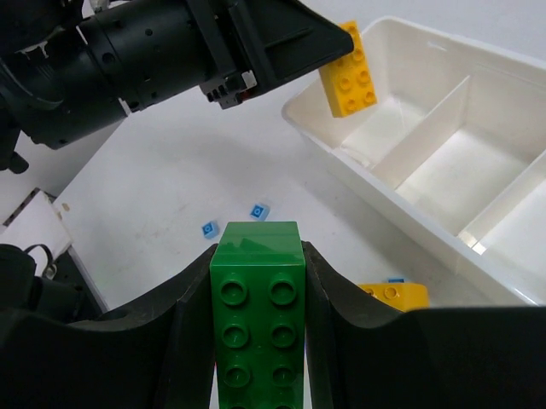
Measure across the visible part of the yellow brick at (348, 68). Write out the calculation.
Physical size ≈ 3.4 cm
Opposite edges: (321, 76), (367, 63)
Size in the image = sqrt((367 - 321)^2 + (76 - 63)^2) = 48 px
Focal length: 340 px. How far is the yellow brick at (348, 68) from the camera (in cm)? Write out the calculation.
Depth = focal length * physical size / size in the image = 340 * 3.4 / 48 = 24.1 cm
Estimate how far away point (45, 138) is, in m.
0.184
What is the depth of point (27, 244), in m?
0.582
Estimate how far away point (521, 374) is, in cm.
3.0
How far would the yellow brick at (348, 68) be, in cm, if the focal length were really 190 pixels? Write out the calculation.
Depth = focal length * physical size / size in the image = 190 * 3.4 / 48 = 13.5 cm
